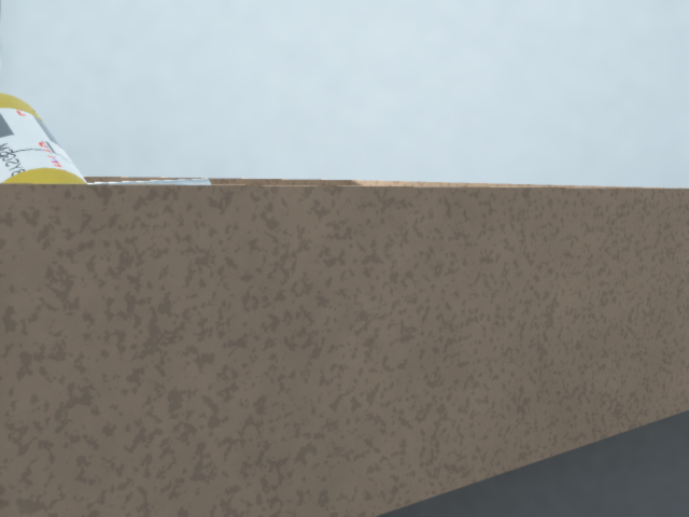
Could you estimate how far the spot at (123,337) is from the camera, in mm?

roughly 342 mm

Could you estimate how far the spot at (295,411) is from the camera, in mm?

roughly 404 mm

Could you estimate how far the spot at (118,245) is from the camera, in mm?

roughly 338 mm

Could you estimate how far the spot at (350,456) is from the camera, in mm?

roughly 430 mm

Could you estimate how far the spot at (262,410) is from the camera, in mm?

roughly 391 mm

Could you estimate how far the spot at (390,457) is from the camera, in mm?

roughly 449 mm

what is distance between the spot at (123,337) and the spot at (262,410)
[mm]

roughly 80 mm

